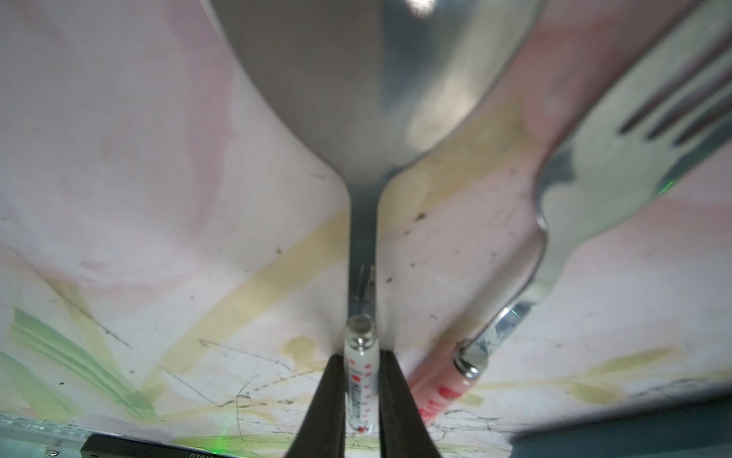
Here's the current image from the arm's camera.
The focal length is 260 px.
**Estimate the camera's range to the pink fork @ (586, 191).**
approximately 44 millimetres

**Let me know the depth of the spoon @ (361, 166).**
approximately 44 millimetres

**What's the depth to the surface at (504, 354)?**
approximately 84 millimetres

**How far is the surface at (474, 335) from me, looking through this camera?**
approximately 77 millimetres

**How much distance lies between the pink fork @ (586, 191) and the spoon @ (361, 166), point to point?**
approximately 39 millimetres

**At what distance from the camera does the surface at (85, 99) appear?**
approximately 39 millimetres

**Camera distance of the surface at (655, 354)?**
approximately 79 millimetres

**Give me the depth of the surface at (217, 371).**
approximately 106 millimetres

